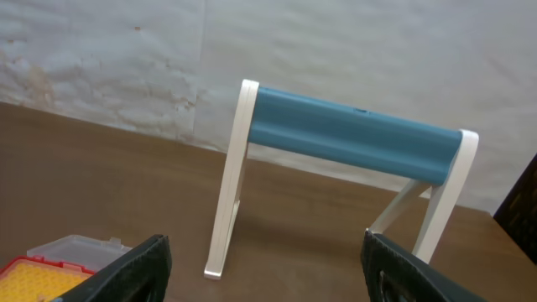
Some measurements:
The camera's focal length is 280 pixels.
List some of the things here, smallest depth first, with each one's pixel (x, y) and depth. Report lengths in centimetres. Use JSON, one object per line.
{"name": "yellow and red tray", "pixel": [25, 278], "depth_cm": 30.5}
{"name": "clear plastic container", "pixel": [93, 254], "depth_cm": 40.0}

